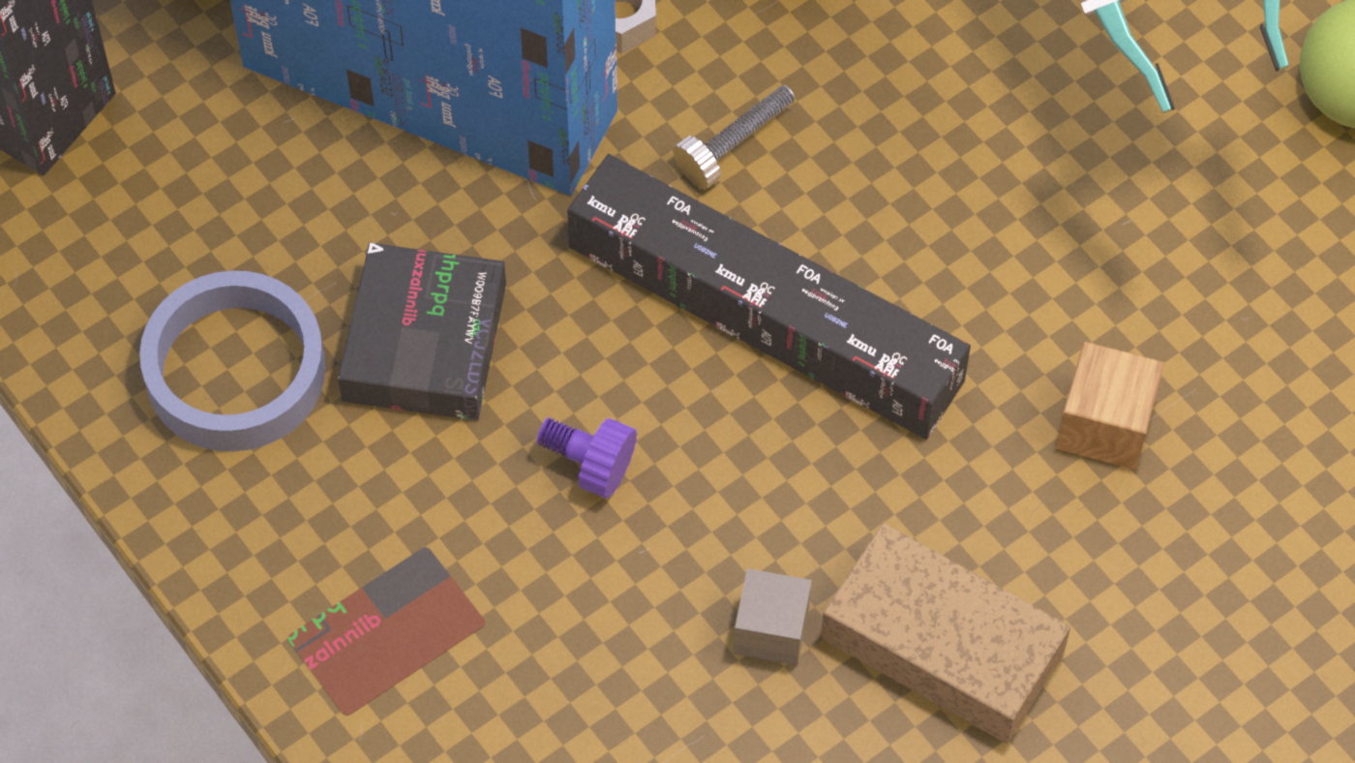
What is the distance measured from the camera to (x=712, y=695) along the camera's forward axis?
173.8cm

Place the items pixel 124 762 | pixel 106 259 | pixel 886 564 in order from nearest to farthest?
pixel 886 564
pixel 106 259
pixel 124 762

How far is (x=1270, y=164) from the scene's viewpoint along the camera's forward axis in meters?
1.883

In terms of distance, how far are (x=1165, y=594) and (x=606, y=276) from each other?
0.339 metres

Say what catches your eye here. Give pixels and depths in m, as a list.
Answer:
- bolt [593,452]: 1.760 m

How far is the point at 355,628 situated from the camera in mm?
1753

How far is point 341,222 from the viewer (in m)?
1.864

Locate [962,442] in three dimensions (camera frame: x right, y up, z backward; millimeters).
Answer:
(148, -31, -1804)

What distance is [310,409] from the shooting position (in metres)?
1.808

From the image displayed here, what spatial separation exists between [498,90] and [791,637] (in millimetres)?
327

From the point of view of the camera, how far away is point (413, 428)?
71.12 inches

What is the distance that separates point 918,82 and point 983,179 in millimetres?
70

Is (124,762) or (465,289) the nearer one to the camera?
(465,289)

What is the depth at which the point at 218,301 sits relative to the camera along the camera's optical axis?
1.830m

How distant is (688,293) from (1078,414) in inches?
8.46

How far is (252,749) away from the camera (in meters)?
2.385

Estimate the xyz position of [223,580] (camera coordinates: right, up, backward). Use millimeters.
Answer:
(-231, -101, -1766)

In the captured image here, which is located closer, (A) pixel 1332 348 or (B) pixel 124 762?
(A) pixel 1332 348
